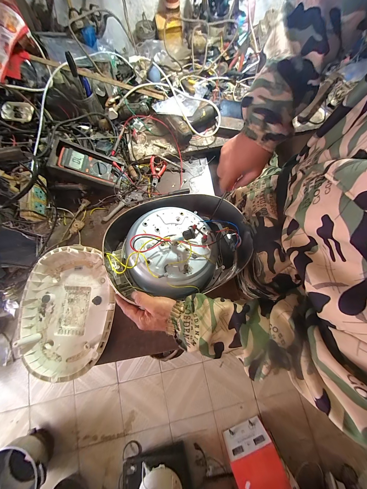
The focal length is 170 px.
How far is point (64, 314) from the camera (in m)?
0.45
